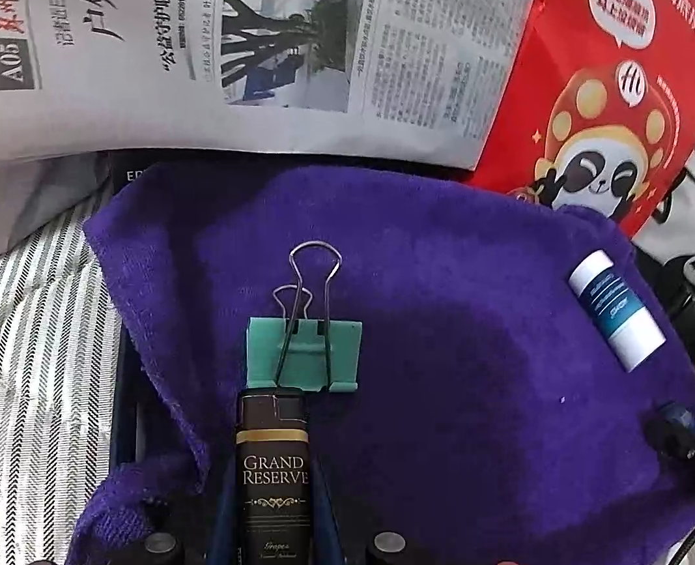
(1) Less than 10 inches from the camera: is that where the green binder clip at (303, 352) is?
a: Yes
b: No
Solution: a
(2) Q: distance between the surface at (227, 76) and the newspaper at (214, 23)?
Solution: 1.0 inches
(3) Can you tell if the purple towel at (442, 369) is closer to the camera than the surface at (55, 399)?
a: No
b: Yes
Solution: a
